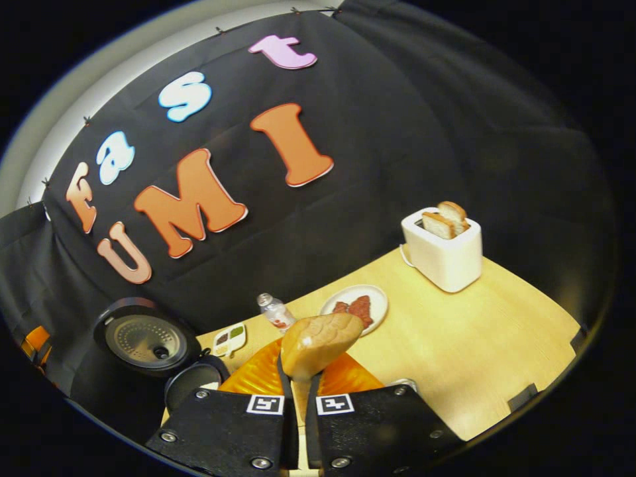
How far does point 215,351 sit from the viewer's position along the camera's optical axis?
61.3 cm

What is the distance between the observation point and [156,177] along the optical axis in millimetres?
547

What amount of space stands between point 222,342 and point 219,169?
71.1cm

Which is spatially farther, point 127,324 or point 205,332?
point 205,332

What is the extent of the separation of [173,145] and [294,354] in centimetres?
77.6

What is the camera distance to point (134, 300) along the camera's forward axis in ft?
0.929

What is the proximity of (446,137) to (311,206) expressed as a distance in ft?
2.179

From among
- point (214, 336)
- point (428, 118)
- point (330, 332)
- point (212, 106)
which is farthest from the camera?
point (214, 336)

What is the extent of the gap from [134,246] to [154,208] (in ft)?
0.737

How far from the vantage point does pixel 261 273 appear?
74.3cm

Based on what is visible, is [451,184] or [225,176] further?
[451,184]

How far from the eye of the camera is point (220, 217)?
0.649 meters

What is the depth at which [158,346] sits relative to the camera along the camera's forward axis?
31.1 centimetres

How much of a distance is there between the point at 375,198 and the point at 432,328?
52.0cm

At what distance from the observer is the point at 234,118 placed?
548 millimetres

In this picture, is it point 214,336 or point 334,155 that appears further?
point 214,336

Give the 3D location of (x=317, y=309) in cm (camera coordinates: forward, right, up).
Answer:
(65.1, 0.0, -26.1)

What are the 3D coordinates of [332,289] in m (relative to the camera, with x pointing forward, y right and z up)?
(0.718, 0.052, -0.202)

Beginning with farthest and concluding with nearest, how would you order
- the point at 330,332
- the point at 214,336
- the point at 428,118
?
the point at 214,336, the point at 428,118, the point at 330,332

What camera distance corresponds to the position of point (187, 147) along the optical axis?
21.45 inches

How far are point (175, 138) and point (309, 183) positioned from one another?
509 millimetres

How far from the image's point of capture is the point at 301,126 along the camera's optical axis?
1.973ft

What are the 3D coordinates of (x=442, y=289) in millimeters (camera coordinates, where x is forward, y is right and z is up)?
(429, 301, -133)
